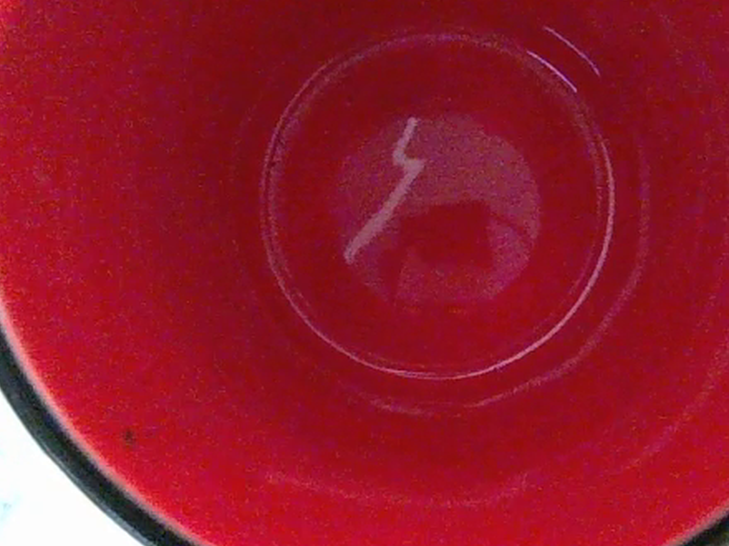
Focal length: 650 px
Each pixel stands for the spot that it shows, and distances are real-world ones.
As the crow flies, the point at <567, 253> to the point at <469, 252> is 0.02 m.
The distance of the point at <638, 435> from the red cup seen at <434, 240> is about 0.07 m.
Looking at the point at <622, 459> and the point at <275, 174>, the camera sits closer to the point at <622, 459>.
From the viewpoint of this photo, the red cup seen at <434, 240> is 0.14 m away.
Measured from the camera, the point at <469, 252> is 0.14 m away.
